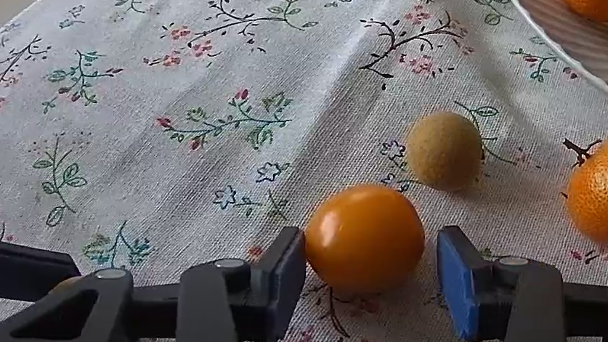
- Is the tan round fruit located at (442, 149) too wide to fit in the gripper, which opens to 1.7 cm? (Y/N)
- Y
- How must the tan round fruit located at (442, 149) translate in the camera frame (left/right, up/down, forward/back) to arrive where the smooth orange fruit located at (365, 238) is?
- 2.5 cm left, then 2.3 cm down, then 2.8 cm back
